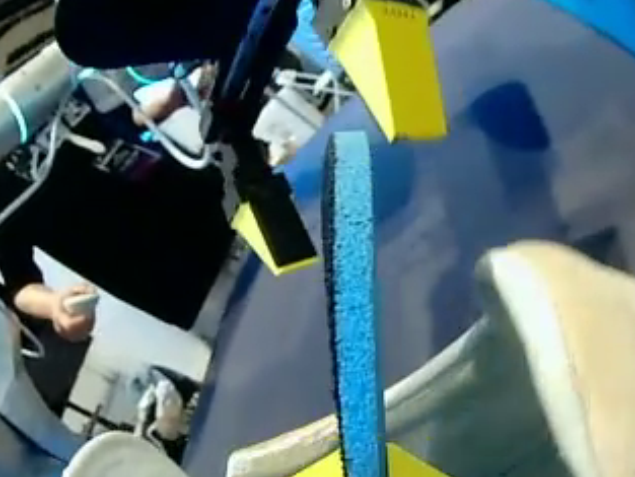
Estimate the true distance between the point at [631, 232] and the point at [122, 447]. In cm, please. 22.7
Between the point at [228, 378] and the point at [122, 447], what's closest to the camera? point at [122, 447]
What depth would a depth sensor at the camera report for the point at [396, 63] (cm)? 10.6
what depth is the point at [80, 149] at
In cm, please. 76.7
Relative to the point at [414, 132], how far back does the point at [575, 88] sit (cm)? 15.8
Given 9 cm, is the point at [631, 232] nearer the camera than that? no
